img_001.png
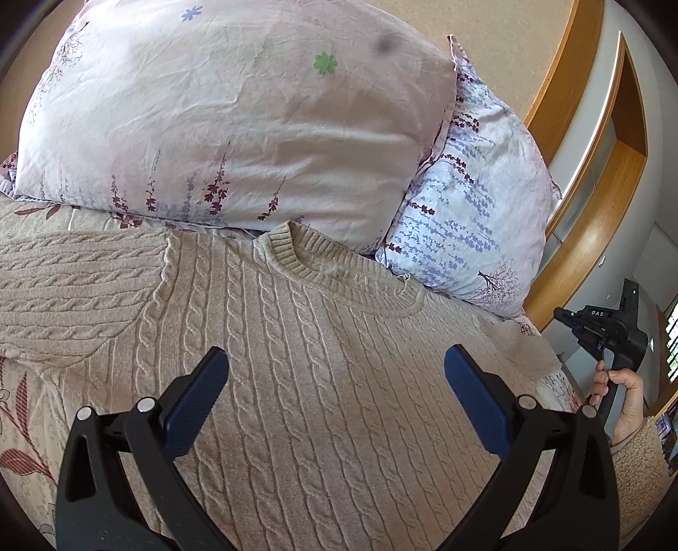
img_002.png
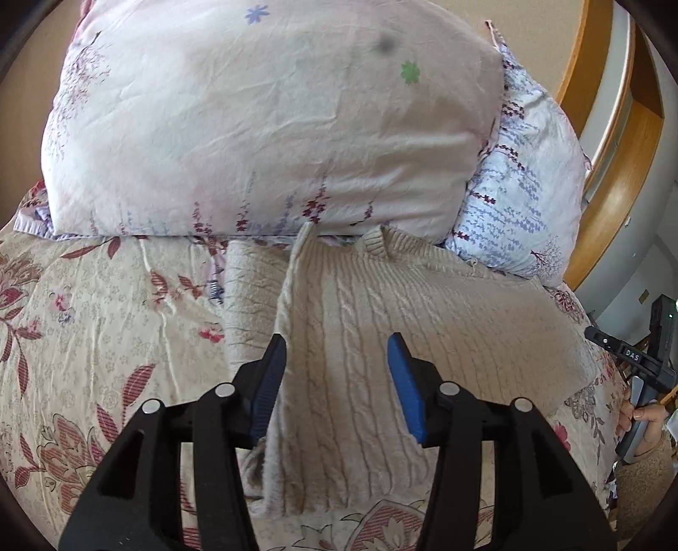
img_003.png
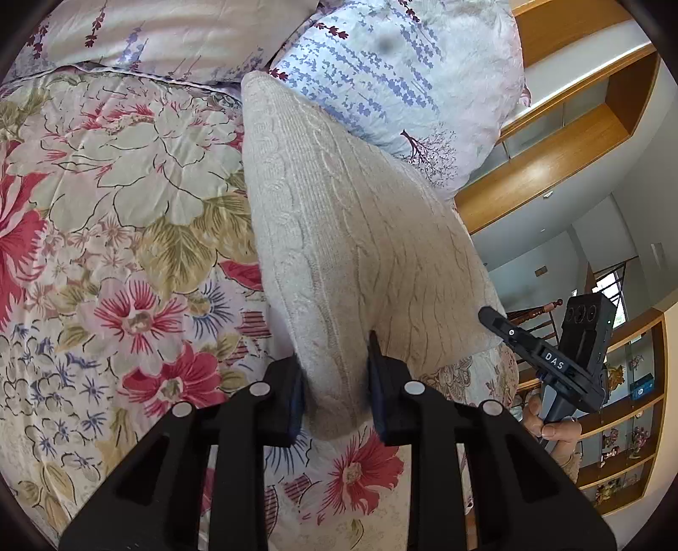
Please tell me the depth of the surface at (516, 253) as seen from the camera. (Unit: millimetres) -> 4030 mm
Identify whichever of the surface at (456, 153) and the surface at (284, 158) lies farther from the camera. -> The surface at (456, 153)
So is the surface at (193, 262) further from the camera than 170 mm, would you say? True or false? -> False
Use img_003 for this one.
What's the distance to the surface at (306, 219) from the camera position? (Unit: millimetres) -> 109 mm
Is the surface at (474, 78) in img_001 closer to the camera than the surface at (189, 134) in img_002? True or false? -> False
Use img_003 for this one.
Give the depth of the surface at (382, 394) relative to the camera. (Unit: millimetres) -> 78 mm
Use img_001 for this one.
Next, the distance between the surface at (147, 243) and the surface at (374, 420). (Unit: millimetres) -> 226 mm
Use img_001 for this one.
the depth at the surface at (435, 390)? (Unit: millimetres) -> 213 mm
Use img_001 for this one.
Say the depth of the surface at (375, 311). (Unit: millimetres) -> 270 mm
